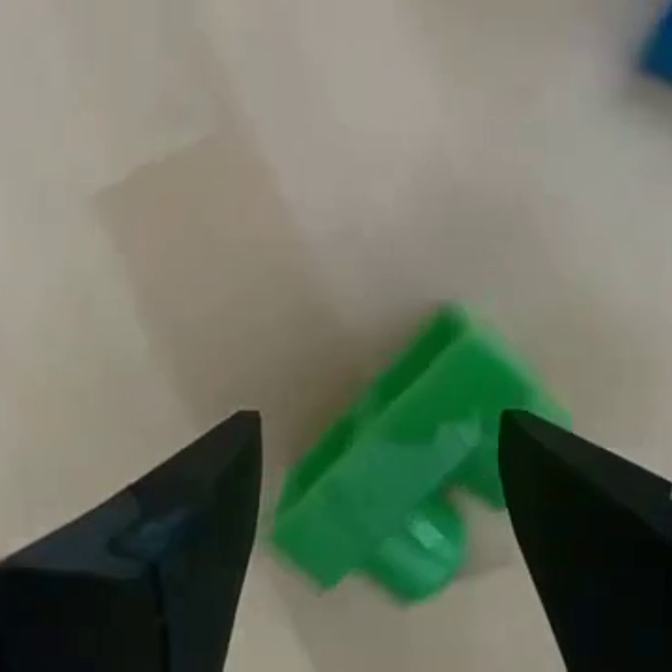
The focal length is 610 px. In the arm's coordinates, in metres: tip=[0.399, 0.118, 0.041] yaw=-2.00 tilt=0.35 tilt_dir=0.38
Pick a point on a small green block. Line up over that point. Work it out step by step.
Small green block: at (415, 475)
Spot straight below the gripper: (399, 423)
Error right in the image: about 0.003 m
Error up in the image: about -0.011 m
Image right, in the arm's axes = (cos(yaw), sin(yaw)) = (cos(-2.00), sin(-2.00)) = (-0.416, -0.909)
Image up, in the arm's axes = (-sin(yaw), cos(yaw)) = (0.909, -0.416)
Move = error right * image right + error up * image up = 0.003 * (-0.416, -0.909) + (-0.011) * (0.909, -0.416) = (-0.011, 0.002) m
Target = tip + move = (0.399, 0.118) + (-0.011, 0.002) = (0.388, 0.120) m
Distance to move = sqrt((-0.011)^2 + 0.002^2) = 0.011 m
Already lined up (within 0.02 m)? 0.011 < 0.02, so yes
